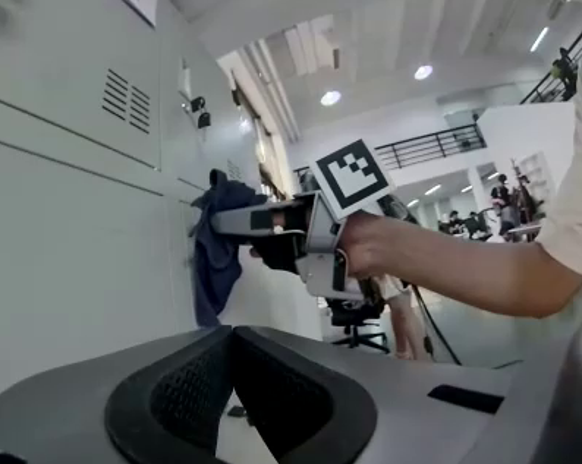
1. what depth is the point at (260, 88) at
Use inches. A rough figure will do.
158 inches
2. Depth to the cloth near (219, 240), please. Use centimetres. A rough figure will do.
25 centimetres
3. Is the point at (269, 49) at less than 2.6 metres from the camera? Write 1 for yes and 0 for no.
0
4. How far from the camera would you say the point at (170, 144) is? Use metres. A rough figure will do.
0.25 metres
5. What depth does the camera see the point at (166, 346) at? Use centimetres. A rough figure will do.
8 centimetres
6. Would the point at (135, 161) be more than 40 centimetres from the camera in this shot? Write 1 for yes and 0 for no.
0
